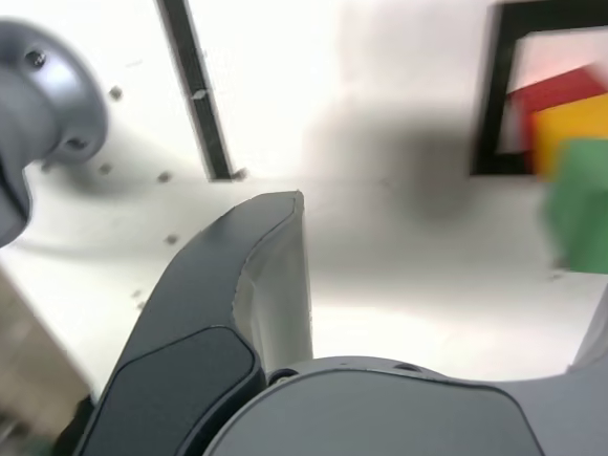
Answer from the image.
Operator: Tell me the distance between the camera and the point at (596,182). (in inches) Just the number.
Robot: 5.7
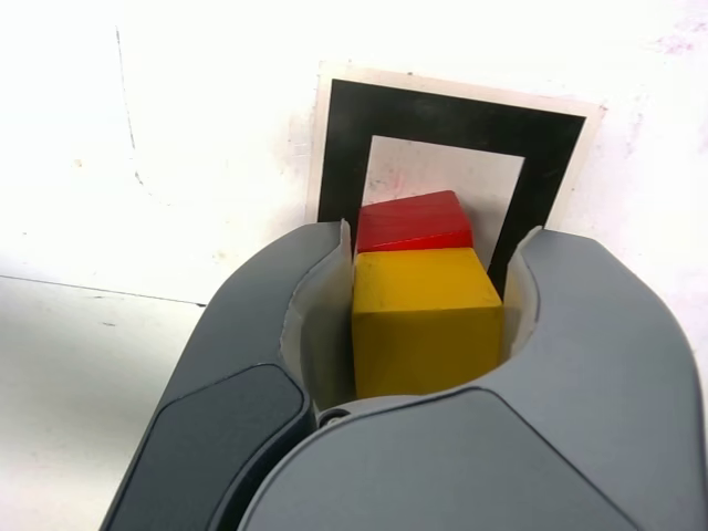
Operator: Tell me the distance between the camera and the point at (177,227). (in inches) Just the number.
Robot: 7.6
